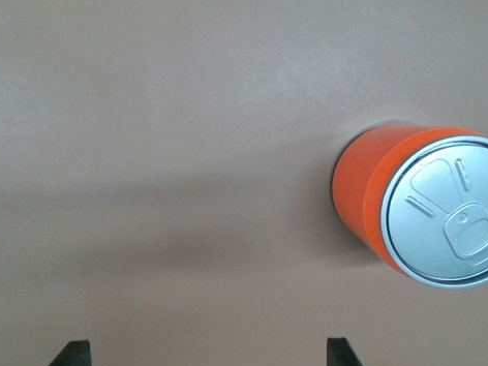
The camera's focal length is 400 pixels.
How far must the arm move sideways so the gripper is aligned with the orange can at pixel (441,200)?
0.226m to the right
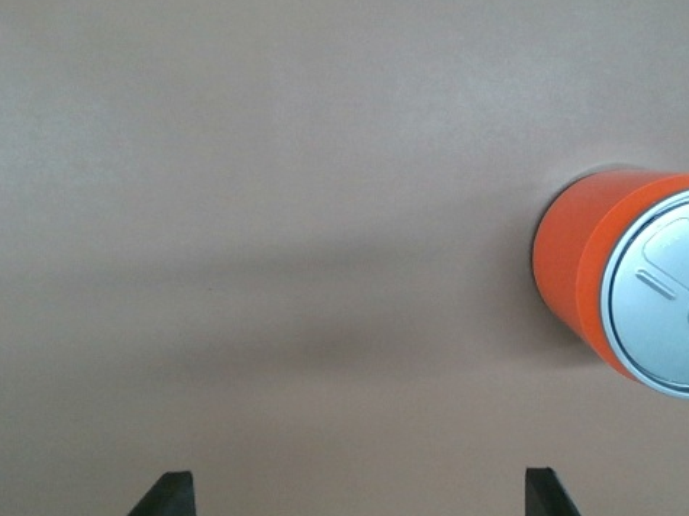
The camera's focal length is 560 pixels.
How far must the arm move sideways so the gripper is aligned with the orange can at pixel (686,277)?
0.227m to the right
